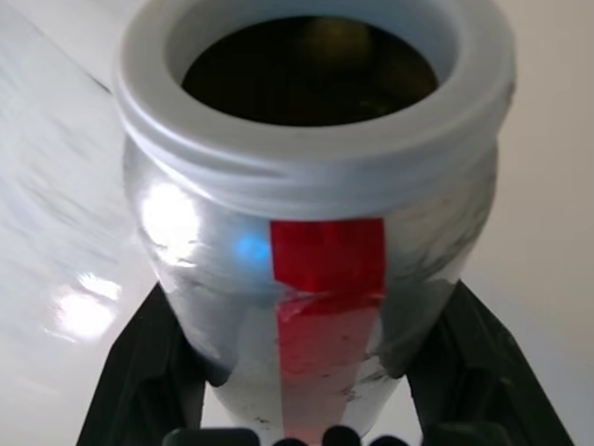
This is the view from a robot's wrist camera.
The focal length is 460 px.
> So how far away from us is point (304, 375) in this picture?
About 3.0 inches from the camera.
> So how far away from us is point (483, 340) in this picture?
About 3.3 inches from the camera.
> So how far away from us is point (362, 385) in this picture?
About 3.3 inches from the camera.
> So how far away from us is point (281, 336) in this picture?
About 2.6 inches from the camera.
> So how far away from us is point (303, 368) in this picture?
About 2.9 inches from the camera.
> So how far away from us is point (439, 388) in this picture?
About 3.4 inches from the camera.
